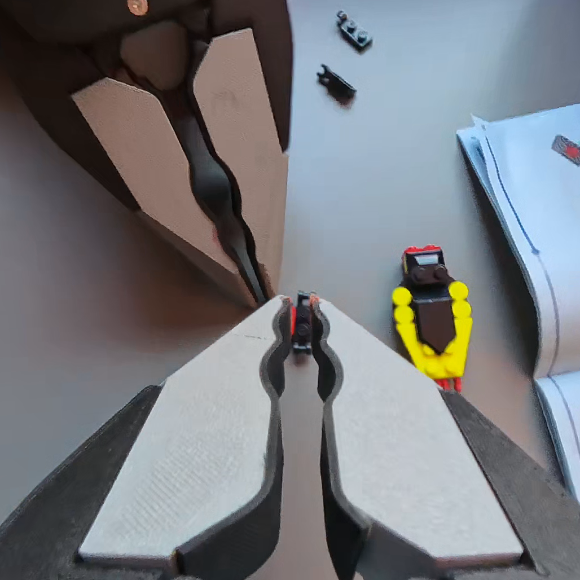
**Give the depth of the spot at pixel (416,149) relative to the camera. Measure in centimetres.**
~23.1 cm

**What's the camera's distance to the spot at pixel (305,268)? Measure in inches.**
~8.5 in

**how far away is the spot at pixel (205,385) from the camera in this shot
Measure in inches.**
~3.7 in

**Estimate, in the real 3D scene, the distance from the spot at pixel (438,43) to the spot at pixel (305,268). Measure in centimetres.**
~13.9 cm

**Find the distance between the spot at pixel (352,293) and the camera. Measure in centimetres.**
~21.0 cm

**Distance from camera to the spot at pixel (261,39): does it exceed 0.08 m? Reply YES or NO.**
YES

